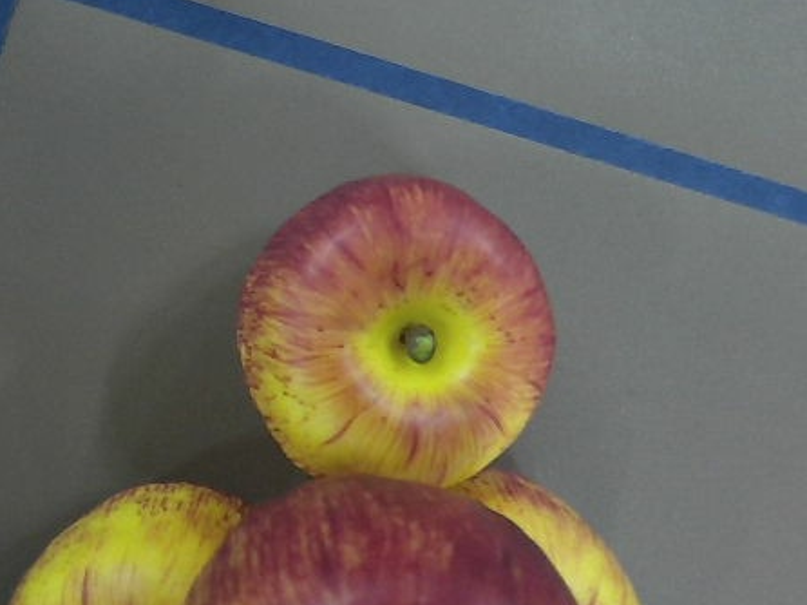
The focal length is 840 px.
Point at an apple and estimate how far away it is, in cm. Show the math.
Location: (397, 339)
Edges: (239, 314), (552, 340)
Span in the image = √((552 − 239)² + (340 − 314)²) = 314 px
Physical span ≈ 6.9 cm
Distance from the camera = focal length × physical span / span in the image = 840 × 6.9 / 314 = 18.5 cm
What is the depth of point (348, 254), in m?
0.178
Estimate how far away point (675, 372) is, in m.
0.244
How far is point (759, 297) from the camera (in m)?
0.248
